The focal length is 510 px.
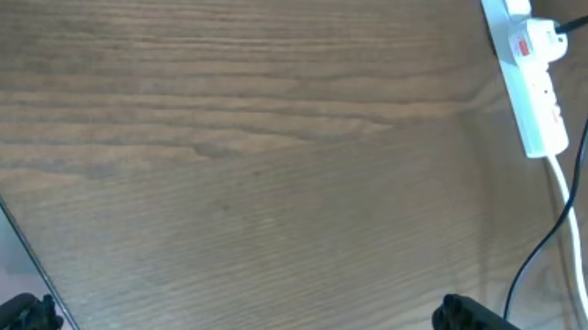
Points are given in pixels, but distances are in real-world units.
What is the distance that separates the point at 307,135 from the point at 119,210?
170mm

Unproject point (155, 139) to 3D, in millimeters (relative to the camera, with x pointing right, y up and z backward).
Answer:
(-97, 18, -346)

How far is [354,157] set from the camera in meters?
0.453

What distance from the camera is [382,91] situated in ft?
1.601

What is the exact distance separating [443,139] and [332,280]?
7.97 inches

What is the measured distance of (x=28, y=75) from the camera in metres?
0.302

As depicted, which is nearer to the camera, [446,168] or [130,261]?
[130,261]

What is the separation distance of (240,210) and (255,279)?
5.1 centimetres

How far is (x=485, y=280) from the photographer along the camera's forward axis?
52.7cm

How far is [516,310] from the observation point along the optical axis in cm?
54.7

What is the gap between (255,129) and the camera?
1.300 ft

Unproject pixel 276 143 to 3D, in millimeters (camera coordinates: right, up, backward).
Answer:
(-15, 18, -405)

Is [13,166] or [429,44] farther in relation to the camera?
[429,44]

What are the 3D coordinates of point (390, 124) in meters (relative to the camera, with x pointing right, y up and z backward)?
(0.089, 0.039, -0.486)

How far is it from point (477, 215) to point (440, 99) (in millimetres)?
124

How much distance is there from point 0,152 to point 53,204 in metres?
0.044

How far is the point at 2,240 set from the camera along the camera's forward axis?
0.910 feet

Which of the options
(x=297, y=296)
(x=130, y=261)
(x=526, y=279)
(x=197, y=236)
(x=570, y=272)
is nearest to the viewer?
(x=130, y=261)

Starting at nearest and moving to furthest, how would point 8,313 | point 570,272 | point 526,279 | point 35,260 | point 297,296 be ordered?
point 8,313 < point 35,260 < point 297,296 < point 526,279 < point 570,272

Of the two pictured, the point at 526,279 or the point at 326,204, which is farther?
the point at 526,279

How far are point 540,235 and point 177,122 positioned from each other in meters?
0.443

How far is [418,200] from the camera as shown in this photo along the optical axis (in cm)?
49.0

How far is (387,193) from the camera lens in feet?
1.538
